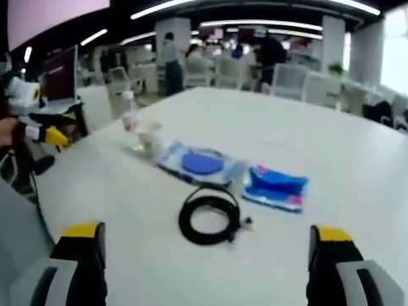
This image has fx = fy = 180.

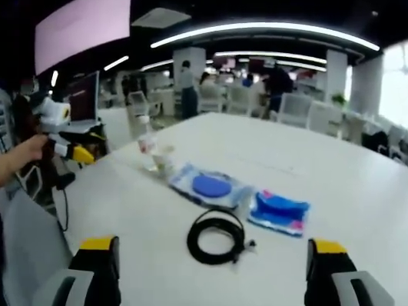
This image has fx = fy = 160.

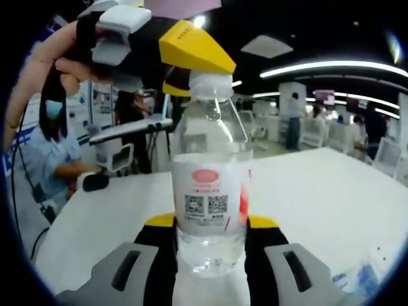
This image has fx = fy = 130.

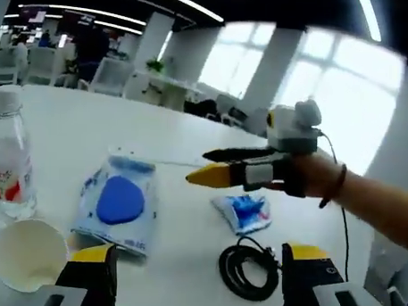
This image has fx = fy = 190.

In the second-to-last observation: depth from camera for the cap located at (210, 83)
7.3 centimetres.
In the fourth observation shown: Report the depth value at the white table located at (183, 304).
17.1 centimetres.
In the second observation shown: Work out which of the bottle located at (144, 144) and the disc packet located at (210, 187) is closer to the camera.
The disc packet.
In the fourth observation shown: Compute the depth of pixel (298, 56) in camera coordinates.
250.8 centimetres.
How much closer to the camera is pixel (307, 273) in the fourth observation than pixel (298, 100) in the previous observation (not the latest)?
244.4 centimetres.
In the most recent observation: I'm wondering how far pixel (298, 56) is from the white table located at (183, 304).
331.1 centimetres.
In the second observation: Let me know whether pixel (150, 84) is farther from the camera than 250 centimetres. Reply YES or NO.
YES.
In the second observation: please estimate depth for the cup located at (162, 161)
44.0 centimetres.
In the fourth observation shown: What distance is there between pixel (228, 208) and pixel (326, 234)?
40.7 centimetres.
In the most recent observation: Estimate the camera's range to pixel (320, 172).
22.0 centimetres.
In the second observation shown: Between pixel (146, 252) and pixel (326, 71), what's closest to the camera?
Pixel (146, 252).
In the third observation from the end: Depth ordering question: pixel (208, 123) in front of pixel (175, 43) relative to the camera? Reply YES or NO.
YES.
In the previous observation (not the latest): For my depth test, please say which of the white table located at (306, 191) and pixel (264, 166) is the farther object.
Pixel (264, 166).
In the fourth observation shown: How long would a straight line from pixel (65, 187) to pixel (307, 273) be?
33.1 centimetres.
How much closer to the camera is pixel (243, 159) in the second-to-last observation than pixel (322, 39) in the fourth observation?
208.5 centimetres.
